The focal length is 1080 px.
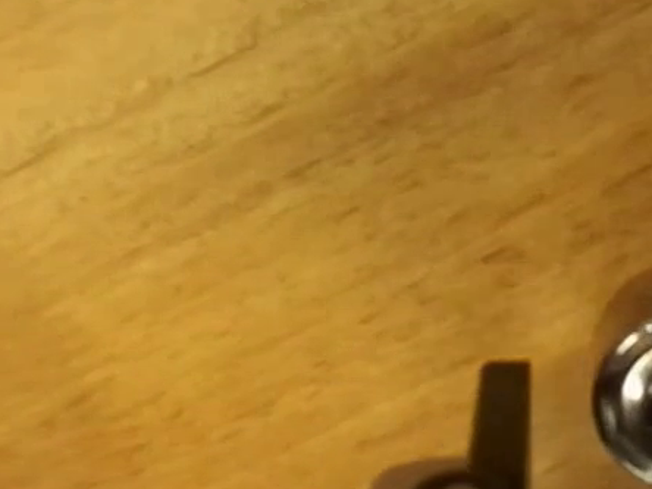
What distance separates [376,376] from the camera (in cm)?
18.1

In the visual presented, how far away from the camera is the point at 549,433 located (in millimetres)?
174

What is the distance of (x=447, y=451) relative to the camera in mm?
180

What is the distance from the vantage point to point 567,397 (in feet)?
0.56

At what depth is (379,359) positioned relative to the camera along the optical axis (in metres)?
0.18

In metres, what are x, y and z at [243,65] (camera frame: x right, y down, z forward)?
(-0.012, -0.028, 0.176)

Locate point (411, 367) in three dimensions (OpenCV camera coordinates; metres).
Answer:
(0.014, 0.020, 0.178)

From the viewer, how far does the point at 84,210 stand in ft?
0.62

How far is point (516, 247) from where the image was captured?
0.17 metres

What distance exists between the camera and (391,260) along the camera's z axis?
175 millimetres

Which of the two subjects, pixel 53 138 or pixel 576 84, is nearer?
pixel 576 84

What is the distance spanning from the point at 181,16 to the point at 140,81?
1.2 cm

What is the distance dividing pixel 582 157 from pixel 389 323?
0.04 metres

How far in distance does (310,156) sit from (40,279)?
52mm

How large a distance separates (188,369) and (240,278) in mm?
19

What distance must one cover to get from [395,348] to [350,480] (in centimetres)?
2.5

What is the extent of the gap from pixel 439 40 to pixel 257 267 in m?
0.05

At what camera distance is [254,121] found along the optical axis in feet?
0.58

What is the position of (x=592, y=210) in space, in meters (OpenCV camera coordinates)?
(0.041, -0.005, 0.164)
